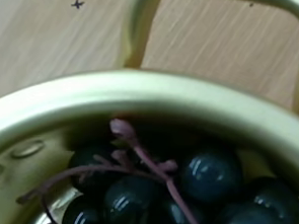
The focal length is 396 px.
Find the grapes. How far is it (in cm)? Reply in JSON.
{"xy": [214, 181], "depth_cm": 10.8}
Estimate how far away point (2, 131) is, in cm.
10.6
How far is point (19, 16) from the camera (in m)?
0.18
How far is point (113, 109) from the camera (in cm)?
10.7
